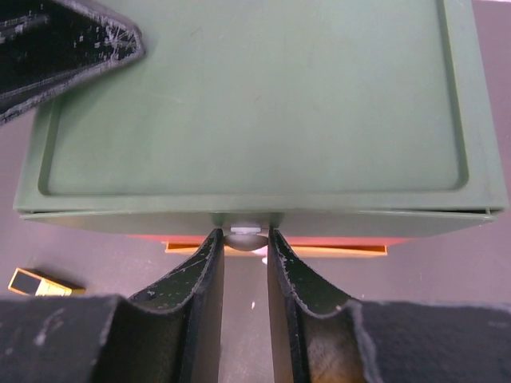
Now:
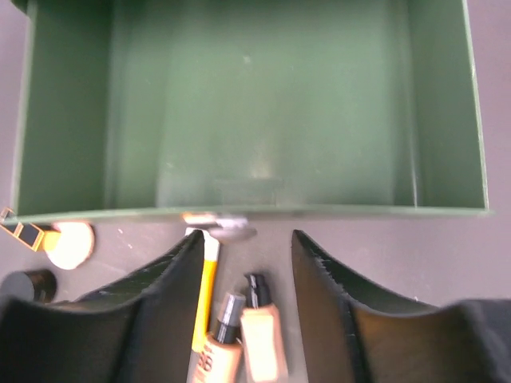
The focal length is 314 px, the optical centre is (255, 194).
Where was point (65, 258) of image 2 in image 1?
hidden
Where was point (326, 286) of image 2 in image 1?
on the gripper
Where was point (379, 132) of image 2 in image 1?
hidden
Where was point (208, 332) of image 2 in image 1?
out of view
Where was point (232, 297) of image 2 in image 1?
out of view
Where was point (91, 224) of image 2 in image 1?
hidden
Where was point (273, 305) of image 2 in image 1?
out of view
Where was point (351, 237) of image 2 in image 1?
hidden
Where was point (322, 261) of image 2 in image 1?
on the gripper
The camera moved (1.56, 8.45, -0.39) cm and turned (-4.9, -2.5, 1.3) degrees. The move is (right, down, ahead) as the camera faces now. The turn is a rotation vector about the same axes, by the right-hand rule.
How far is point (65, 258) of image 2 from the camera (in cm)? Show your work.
Same point in image 1: hidden, so can't triangulate
Depth by eye ≈ 34.5 cm
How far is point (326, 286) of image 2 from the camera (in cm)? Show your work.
Same point in image 1: it moves with the camera, so can't triangulate
Depth by eye ≈ 8.4 cm
